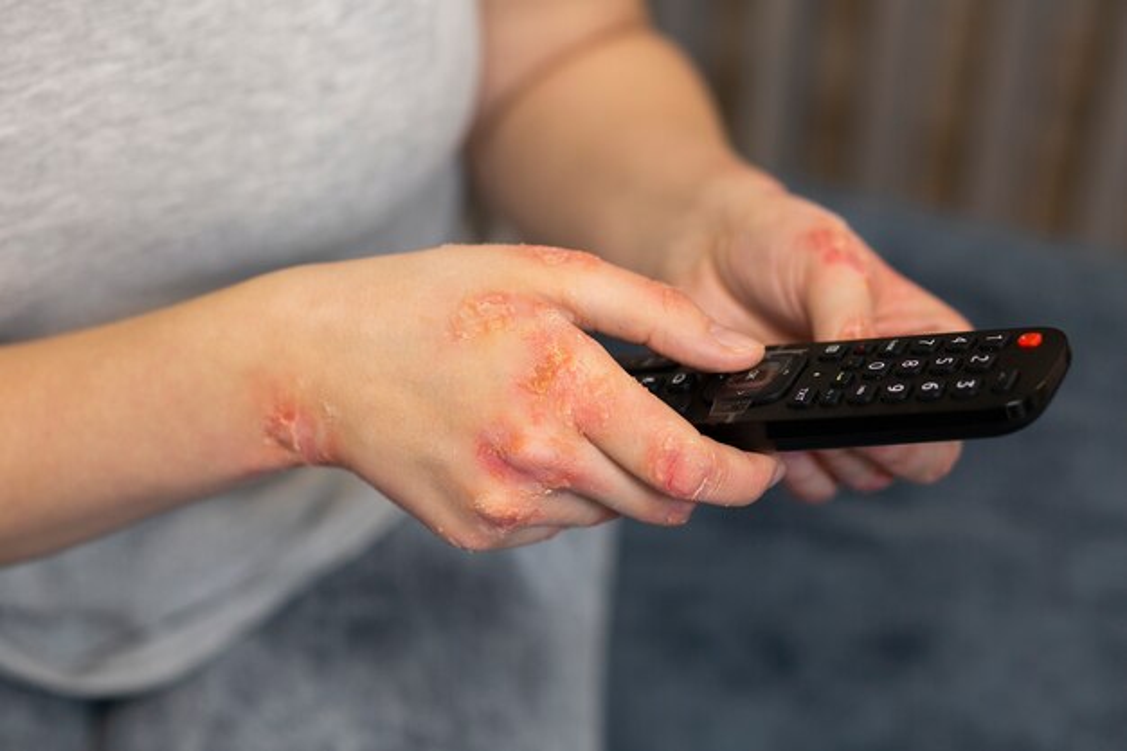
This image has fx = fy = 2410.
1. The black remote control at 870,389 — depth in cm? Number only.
70.1
